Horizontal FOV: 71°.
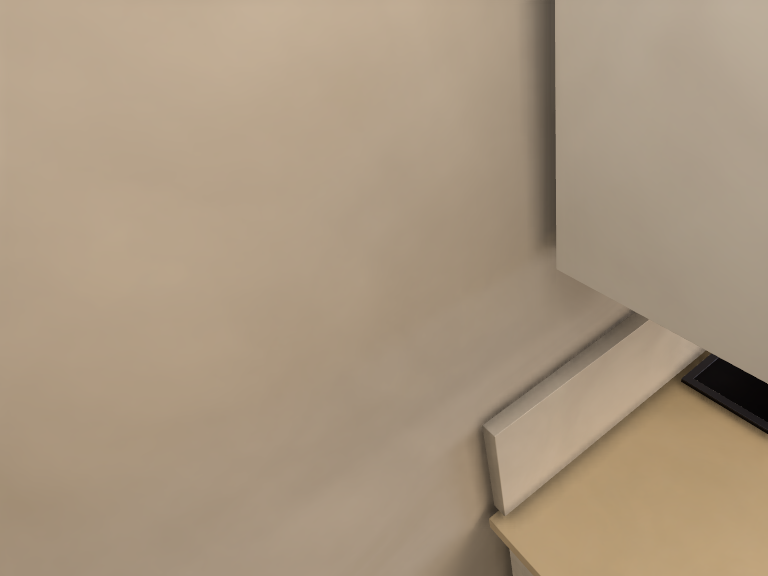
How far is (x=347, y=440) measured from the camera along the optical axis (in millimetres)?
821

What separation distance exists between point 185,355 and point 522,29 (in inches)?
21.88

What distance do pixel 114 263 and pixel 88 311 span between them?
55 mm

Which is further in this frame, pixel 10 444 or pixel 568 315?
pixel 568 315

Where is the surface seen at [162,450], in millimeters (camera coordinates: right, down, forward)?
(-265, 195, 640)

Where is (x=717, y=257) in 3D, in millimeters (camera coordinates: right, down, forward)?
(371, -34, 594)

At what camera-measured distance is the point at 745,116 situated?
0.495m

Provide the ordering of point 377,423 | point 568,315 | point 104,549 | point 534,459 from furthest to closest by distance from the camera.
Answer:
1. point 534,459
2. point 568,315
3. point 377,423
4. point 104,549

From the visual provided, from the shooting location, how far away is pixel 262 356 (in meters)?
0.659

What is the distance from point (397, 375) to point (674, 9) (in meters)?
0.565

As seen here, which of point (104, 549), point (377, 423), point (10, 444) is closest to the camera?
point (10, 444)

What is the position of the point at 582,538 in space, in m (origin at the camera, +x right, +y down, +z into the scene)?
(0.410, 0.518, 1.104)

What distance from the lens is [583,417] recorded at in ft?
3.815

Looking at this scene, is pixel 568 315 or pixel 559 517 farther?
pixel 559 517

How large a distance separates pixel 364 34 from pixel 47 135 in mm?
308

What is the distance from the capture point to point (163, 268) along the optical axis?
0.540 m

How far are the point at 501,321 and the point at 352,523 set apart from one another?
0.436 meters

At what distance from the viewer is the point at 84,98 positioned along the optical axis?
0.439 metres

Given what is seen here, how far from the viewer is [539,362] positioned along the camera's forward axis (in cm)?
103.4

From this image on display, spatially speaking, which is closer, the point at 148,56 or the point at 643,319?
the point at 148,56

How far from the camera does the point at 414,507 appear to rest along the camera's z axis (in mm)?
1021

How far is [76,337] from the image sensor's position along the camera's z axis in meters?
0.523

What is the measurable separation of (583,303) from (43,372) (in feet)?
2.873
